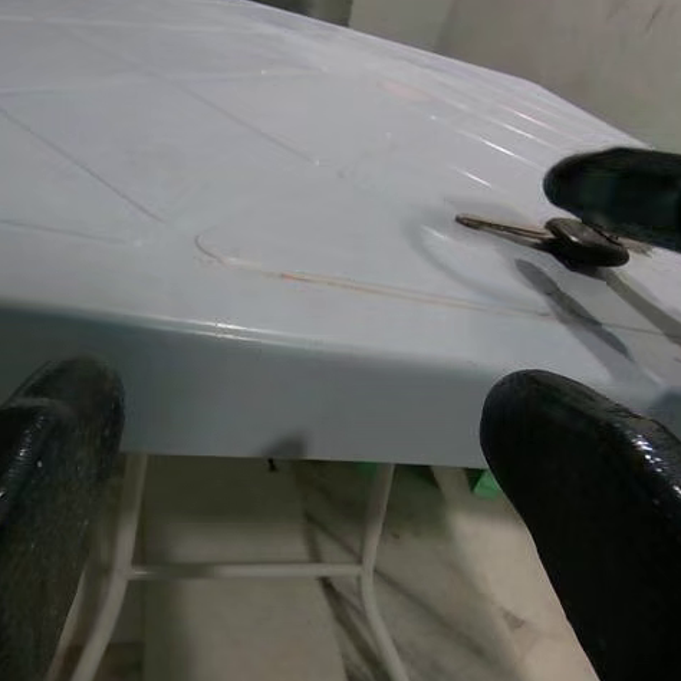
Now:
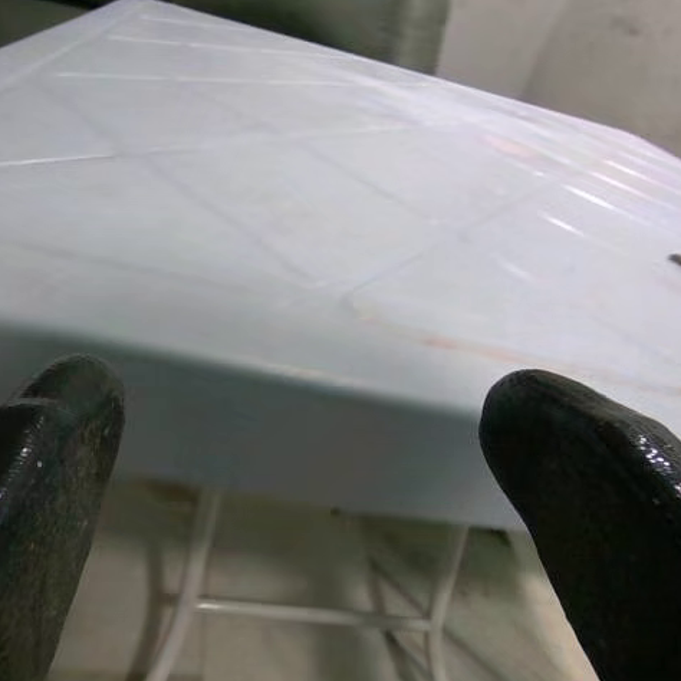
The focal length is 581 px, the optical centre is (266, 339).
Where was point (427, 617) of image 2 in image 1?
[359, 561]
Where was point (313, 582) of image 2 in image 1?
[249, 539]
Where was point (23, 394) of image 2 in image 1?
on the gripper
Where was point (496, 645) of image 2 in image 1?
[425, 582]
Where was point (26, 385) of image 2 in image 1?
on the gripper
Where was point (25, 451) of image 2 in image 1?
on the gripper
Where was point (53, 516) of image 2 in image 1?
on the gripper
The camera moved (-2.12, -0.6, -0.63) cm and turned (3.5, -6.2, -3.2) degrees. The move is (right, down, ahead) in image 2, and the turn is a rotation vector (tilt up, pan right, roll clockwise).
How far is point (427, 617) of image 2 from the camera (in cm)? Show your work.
Match in image 1: (359, 561)
Lens distortion: small
Without the rotation = (359, 561) rotated by (-3.5, 6.2, 3.2) degrees = (414, 615)
Disparity in x = 414 - 427 = -13 px
Pixels from centre = 414 - 266 = 148 px
Depth = (focal length × move right - pixels from centre × move ahead) / disparity = (581 × (-2.12) - 148 × (-0.63)) / (-13) = (-1231.72 - (-93.24)) / (-13) = -1138.48 / (-13) = 87.6 cm
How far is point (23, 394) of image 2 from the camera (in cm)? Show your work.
Match in image 1: it moves with the camera, so can't triangulate
Depth by eye ≈ 7.9 cm
